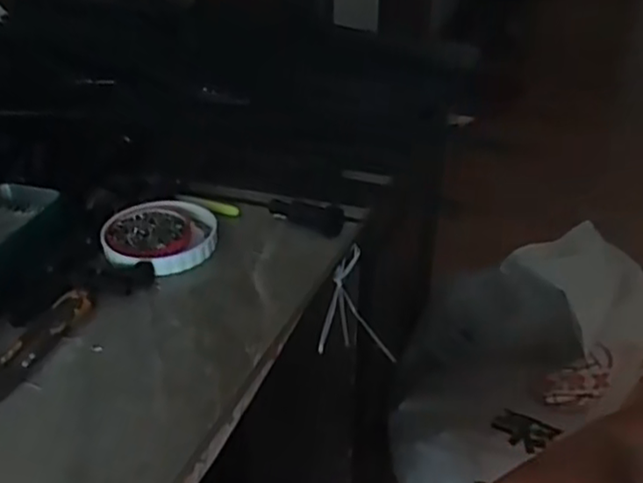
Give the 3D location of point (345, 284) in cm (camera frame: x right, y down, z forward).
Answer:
(3.1, 5.6, 89.6)

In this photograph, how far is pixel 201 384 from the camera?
0.43 m

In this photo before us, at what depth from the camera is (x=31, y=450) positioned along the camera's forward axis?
0.38 meters

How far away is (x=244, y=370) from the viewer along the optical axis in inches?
17.11

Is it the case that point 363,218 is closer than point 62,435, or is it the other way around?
point 62,435

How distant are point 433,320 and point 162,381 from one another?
0.78 meters

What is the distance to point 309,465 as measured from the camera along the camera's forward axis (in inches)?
43.06

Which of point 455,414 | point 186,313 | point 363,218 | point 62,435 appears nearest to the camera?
point 62,435

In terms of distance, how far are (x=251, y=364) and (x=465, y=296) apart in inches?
29.39

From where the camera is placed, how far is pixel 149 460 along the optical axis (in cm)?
37.5

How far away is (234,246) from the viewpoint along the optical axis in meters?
0.57

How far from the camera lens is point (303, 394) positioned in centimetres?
100.4

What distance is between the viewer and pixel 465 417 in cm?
100.6

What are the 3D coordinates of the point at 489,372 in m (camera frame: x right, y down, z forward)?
(0.276, 0.216, 1.144)

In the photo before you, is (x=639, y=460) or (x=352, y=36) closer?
(x=639, y=460)

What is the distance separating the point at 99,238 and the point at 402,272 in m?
0.64

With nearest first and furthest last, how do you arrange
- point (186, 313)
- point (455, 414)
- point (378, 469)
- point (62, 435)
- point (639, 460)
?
point (639, 460)
point (62, 435)
point (186, 313)
point (455, 414)
point (378, 469)

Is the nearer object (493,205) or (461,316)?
(461,316)

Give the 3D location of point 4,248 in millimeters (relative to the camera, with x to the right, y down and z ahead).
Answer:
(-241, 5, 528)

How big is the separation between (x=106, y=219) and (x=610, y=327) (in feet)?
2.15

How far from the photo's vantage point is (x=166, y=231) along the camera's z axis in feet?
1.85

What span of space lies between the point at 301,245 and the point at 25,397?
0.778 ft

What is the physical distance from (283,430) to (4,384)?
0.65 meters
